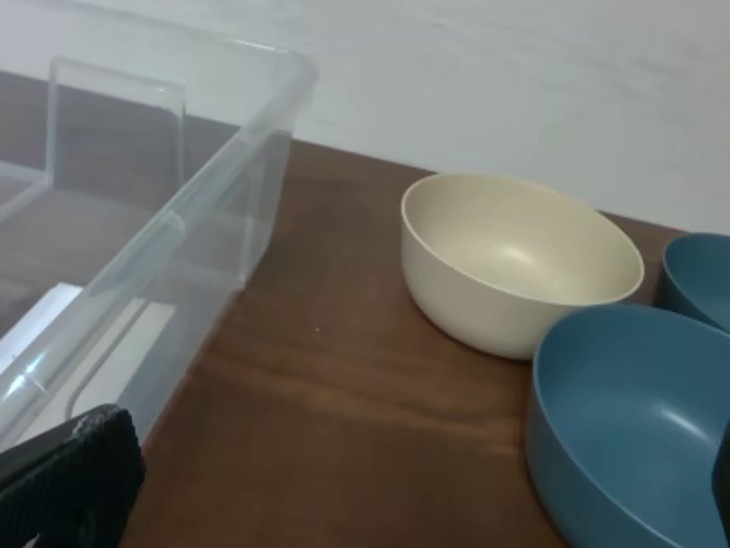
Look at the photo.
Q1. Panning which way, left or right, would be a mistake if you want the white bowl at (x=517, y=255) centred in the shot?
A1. Left.

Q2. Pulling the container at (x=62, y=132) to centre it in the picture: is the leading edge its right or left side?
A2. Right.

